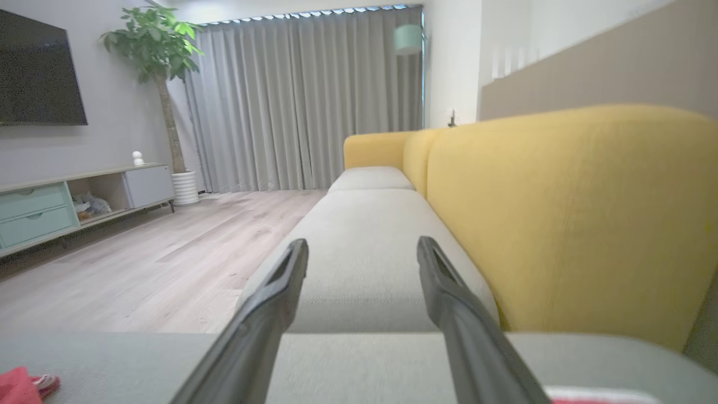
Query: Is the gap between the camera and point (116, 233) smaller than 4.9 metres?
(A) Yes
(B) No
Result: (A) Yes
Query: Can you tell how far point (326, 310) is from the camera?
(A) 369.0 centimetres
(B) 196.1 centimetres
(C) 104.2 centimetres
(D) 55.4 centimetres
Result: (D) 55.4 centimetres
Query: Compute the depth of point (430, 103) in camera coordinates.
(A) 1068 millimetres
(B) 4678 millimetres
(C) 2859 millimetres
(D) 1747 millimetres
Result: (C) 2859 millimetres
